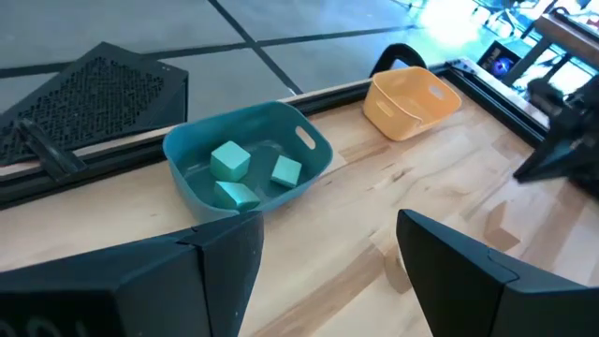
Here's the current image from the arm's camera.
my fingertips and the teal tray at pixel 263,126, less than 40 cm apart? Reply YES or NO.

YES

